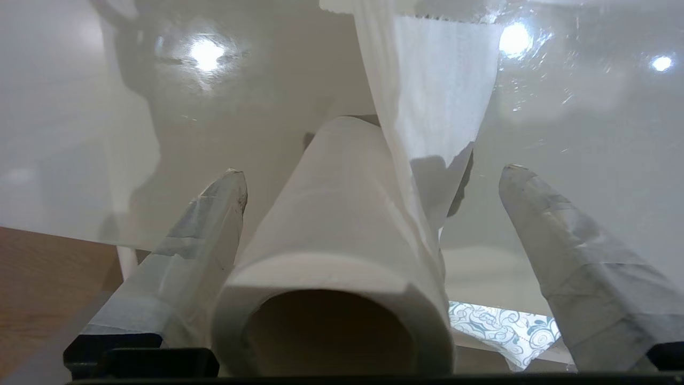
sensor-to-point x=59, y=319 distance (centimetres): 110.0
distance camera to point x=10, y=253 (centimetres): 104.1
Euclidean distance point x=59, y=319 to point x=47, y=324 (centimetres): 4.3
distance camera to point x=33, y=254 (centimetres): 103.9
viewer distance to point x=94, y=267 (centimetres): 104.2
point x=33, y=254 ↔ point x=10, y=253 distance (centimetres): 6.9
